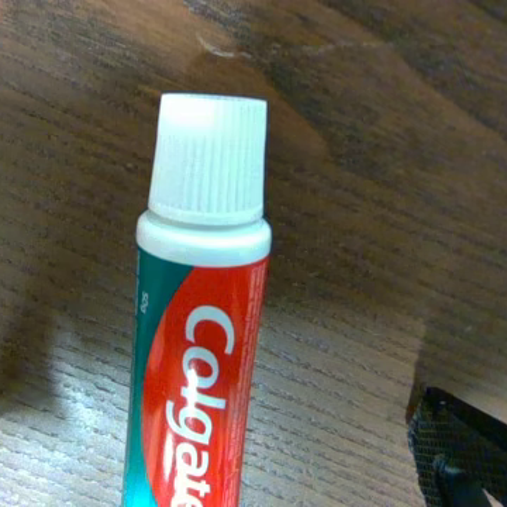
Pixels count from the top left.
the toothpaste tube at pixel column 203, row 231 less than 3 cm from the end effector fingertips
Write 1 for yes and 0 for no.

0

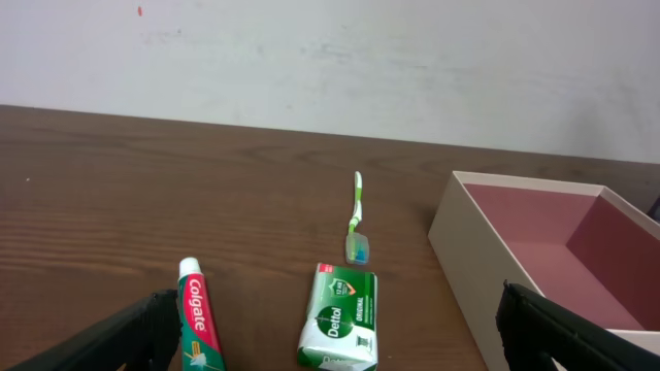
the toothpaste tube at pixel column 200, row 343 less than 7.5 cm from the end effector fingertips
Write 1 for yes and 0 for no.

0

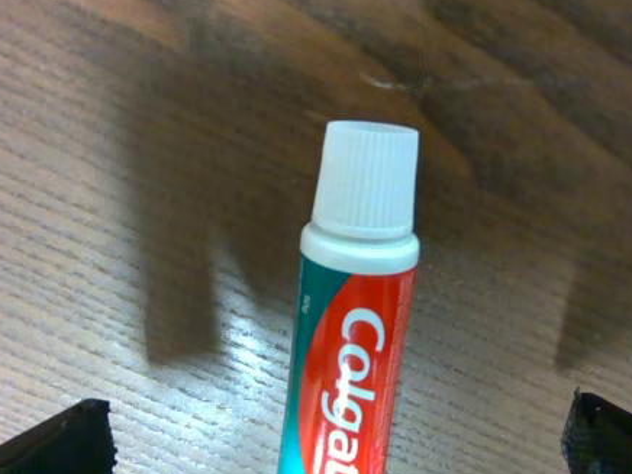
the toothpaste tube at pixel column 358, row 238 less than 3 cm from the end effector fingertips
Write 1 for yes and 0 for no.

0

